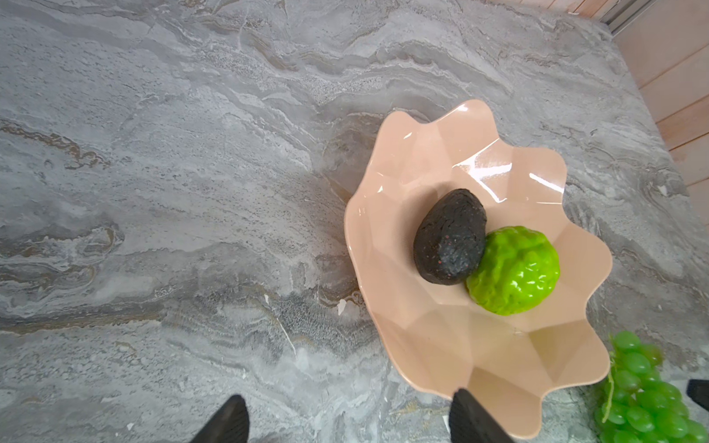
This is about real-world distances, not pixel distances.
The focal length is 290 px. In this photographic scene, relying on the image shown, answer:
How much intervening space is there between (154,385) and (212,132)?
7.47 inches

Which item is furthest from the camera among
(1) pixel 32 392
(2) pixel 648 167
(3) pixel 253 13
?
(2) pixel 648 167

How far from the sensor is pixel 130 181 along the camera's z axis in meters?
0.23

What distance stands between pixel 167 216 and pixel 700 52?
0.83 m

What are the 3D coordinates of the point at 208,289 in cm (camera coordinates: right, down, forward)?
(-11.1, 4.8, 22.0)

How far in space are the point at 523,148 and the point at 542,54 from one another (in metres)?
0.28

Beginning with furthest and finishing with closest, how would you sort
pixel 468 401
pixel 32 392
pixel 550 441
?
pixel 550 441, pixel 32 392, pixel 468 401

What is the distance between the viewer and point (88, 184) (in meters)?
0.22

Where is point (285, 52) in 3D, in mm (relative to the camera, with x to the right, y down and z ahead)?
(-72, -162, 315)

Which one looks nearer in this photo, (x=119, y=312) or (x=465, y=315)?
(x=119, y=312)

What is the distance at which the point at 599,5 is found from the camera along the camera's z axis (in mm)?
593

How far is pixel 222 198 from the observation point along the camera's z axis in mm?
245

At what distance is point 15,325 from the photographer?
178 mm

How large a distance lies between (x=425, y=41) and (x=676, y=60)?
51.0cm

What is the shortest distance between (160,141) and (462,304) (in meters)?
0.30

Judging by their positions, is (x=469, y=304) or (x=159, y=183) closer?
(x=159, y=183)

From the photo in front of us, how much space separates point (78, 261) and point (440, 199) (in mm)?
283

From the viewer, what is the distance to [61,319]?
0.19 meters

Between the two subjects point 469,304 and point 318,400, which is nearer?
point 318,400

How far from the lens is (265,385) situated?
211mm

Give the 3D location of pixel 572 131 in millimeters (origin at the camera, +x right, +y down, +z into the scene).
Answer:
(313, -120, 439)

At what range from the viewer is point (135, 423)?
181mm

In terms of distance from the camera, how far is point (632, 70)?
60.9 cm
